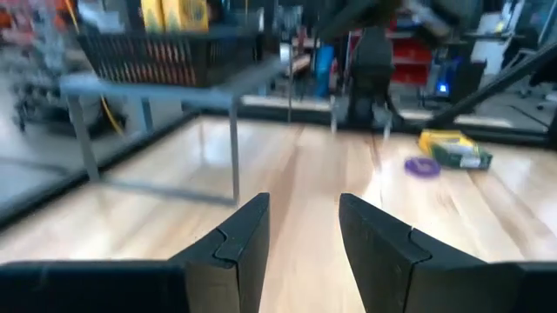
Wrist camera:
From the surface at (86, 213) to the surface at (339, 273) it is 11.4 inches.
From the surface at (481, 209) to the surface at (423, 156) it is 6.0 inches.
From the surface at (501, 138) to the surface at (396, 281) it is 24.5 inches.
The camera is separated from the surface at (86, 213) by 12.7 inches.
Comparing how far the surface at (339, 273) and the surface at (396, 281) are from the camera, the farther is the surface at (339, 273).
The depth of the surface at (481, 209) is 13.8 inches.
The camera's distance to the surface at (423, 156) comes out to 19.1 inches.
The distance between the lens and the surface at (148, 155) is 18.3 inches.
